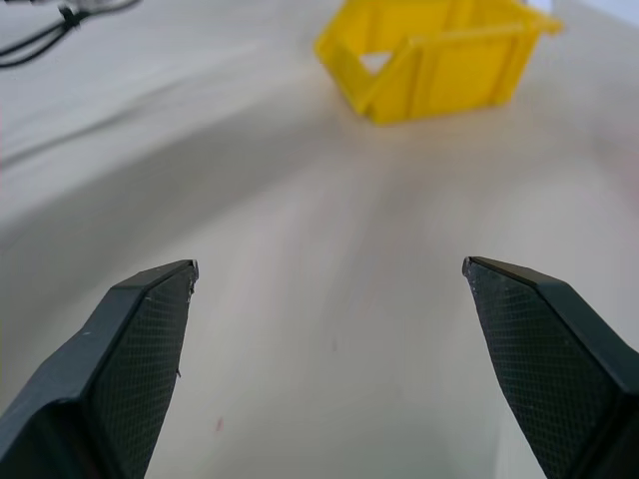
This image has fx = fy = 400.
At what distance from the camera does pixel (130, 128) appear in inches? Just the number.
12.1
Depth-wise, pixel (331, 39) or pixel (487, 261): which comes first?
pixel (487, 261)
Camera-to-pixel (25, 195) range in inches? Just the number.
10.0
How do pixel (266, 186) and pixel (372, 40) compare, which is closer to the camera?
pixel (266, 186)
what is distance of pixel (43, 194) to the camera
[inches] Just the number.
10.1
